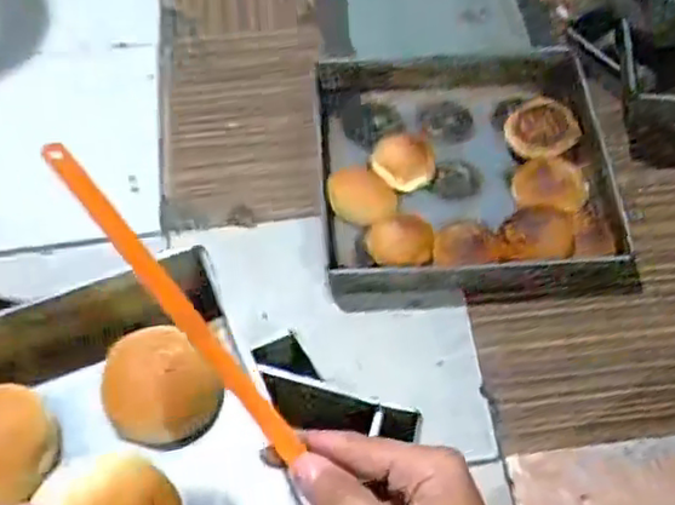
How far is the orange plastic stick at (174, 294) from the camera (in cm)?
36.4
